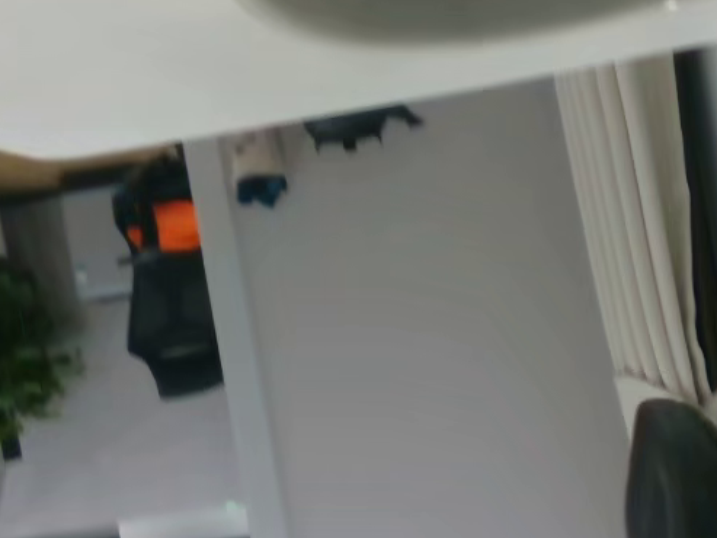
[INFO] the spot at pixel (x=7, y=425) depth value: 4.88 m
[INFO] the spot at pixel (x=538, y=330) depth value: 1.55 m
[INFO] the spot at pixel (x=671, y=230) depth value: 1.18 m
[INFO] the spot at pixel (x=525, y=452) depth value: 1.58 m
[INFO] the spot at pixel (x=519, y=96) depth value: 1.50 m
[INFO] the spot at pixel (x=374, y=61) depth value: 0.52 m
